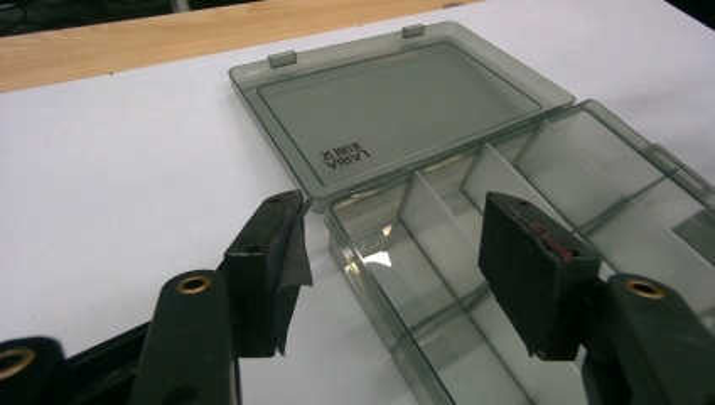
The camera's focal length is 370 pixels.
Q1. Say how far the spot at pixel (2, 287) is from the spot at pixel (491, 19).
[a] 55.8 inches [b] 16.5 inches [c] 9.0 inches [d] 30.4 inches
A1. b

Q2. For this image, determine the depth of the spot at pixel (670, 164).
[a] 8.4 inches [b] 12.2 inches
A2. a

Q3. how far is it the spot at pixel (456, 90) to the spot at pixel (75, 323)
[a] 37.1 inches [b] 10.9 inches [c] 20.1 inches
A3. b

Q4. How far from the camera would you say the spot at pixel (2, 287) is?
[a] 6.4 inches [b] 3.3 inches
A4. a

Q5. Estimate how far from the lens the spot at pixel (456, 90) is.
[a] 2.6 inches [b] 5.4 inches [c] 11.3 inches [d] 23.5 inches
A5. c

